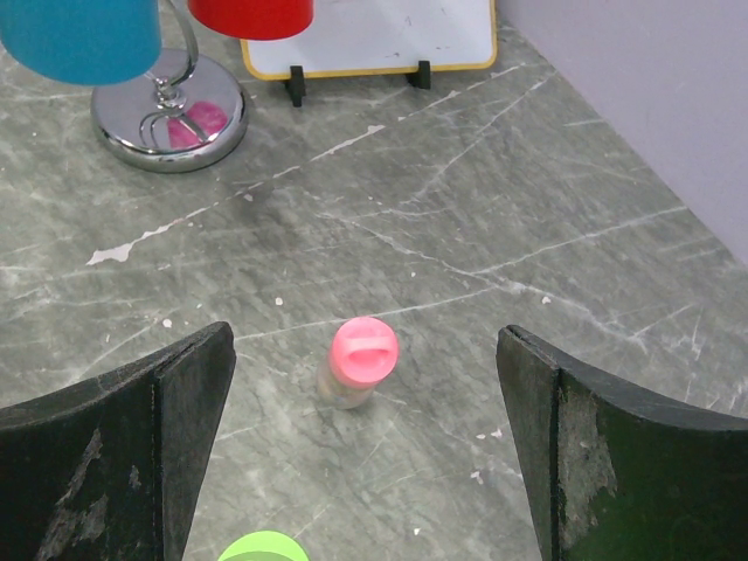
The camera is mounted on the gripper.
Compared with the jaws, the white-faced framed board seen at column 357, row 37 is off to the left.
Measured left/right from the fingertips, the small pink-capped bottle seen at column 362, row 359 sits 1 cm left.
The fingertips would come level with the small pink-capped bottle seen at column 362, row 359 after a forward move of 6 cm.
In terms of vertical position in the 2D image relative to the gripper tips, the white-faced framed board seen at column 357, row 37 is further up.
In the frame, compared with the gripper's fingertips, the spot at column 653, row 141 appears higher.
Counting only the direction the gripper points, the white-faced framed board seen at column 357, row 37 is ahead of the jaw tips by 44 cm.
